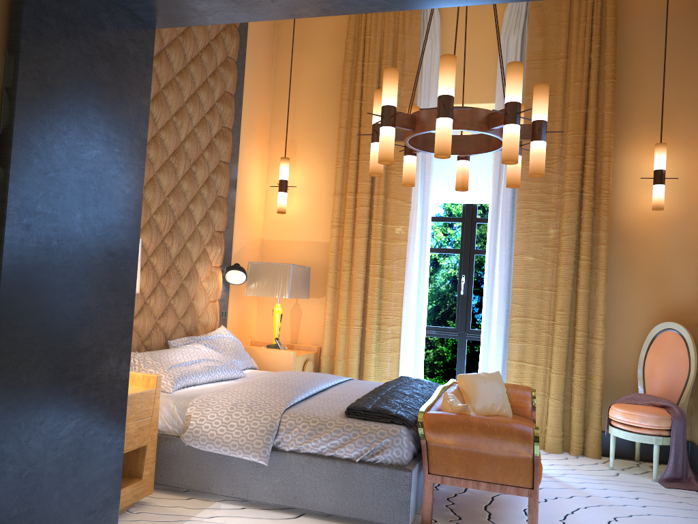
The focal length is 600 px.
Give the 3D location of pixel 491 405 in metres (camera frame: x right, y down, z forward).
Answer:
(1.00, 0.92, 4.24)

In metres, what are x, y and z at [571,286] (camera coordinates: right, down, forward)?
(1.83, 0.10, 4.98)

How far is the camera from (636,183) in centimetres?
508

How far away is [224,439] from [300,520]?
1.91ft

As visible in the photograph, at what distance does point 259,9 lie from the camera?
6.47 feet

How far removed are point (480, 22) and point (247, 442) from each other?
4.31 metres

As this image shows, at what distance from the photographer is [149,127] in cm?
404

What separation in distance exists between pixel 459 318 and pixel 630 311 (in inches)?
57.5

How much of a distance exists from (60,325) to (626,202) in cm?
465

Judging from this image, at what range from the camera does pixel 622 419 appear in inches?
175

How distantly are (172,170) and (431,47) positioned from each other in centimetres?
272

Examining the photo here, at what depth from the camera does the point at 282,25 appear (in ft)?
20.0

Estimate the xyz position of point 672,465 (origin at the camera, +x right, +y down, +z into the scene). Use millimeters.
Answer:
(2292, 1352, 4284)

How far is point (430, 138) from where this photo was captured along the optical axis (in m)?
3.89

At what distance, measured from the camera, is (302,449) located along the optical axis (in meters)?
3.22

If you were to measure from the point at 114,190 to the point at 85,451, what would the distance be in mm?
851

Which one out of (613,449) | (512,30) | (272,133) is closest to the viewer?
(613,449)

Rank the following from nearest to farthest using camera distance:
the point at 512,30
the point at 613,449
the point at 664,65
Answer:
1. the point at 613,449
2. the point at 664,65
3. the point at 512,30

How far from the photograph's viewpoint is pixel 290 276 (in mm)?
5190

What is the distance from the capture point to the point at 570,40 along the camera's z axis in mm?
5142

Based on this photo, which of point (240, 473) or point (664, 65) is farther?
point (664, 65)

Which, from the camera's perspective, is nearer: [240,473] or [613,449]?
[240,473]

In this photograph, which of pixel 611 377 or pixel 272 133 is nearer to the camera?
pixel 611 377
